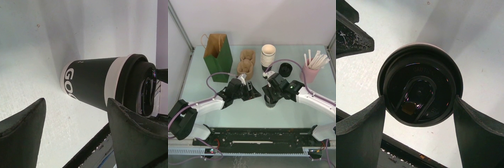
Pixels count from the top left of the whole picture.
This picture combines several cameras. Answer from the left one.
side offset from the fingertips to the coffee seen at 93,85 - Right by 2.1 cm.
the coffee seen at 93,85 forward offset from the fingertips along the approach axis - 3.8 cm.
